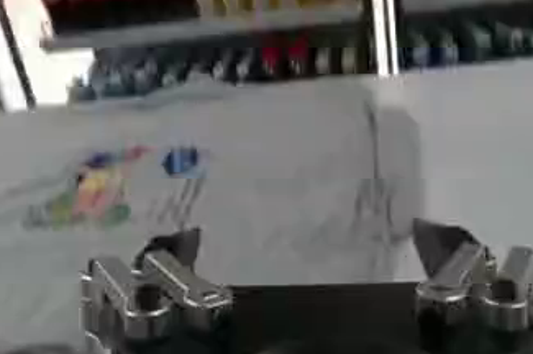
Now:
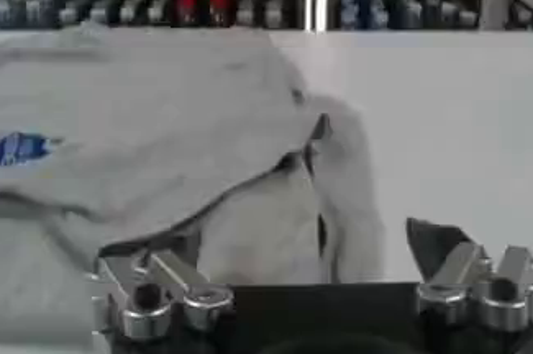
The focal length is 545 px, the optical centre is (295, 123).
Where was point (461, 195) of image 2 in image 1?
[478, 200]
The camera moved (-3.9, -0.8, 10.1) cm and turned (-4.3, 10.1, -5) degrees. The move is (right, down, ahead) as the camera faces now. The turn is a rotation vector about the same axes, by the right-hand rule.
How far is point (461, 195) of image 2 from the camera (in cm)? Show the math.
In image 1: (478, 200)
Lens distortion: small
Without the rotation = (478, 200) rotated by (4.3, -10.1, 5) degrees = (370, 167)
Disparity in x = 370 - 461 = -91 px
Pixels from centre = 370 - 295 = 75 px
Depth = (focal length * move right - pixels from centre * move ahead) / disparity = (545 * (-3.9) - 75 * 10.1) / (-91) = (-2125.5 - 757.5) / (-91) = -2883 / (-91) = 31.7 cm
